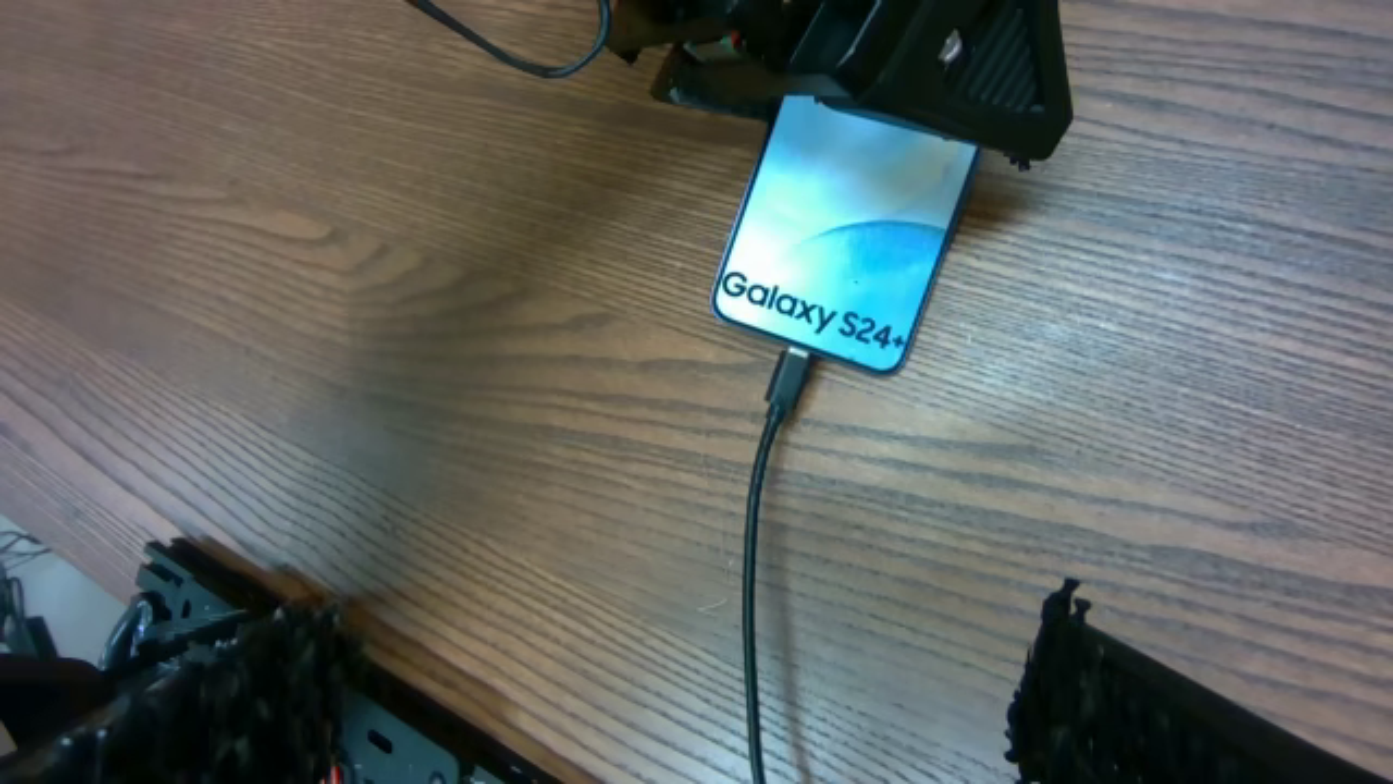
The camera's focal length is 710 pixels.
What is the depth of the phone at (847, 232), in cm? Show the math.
Real span ≈ 7.5 cm
Endpoints: (745, 196), (938, 265)
Apparent span = √((938 - 745)² + (265 - 196)²) = 205 px
Depth = focal length · real span / apparent span = 710 · 7.5 / 205 = 26.0 cm
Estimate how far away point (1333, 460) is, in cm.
21.5
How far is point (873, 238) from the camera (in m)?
0.257
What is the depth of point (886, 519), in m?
0.265
